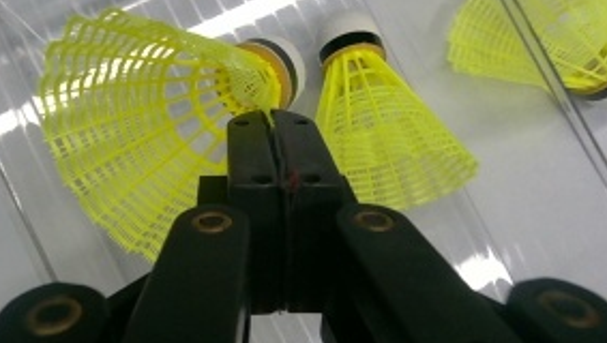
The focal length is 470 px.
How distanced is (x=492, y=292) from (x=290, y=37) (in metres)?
0.143

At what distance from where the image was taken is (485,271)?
21.6 centimetres

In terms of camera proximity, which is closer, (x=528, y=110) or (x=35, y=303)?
(x=35, y=303)

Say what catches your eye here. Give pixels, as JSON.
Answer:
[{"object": "yellow shuttlecock", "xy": [142, 116]}]

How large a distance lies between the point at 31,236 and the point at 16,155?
34 mm

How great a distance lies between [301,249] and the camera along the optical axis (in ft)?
0.286

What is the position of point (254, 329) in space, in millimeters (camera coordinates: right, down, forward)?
(-21, 65, 191)

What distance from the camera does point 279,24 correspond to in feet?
0.682

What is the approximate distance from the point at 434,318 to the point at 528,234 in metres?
0.182

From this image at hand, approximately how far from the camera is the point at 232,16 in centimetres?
20.4

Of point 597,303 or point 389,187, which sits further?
point 389,187

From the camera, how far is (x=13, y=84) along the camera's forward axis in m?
0.180

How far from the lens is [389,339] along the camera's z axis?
0.206 ft

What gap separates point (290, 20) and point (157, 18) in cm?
5.9

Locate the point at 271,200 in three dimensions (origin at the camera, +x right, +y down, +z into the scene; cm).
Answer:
(-0.6, 0.5, 8.8)

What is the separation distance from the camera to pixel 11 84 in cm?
18.0

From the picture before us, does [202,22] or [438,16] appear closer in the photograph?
[202,22]

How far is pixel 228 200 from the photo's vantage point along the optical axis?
0.087 meters
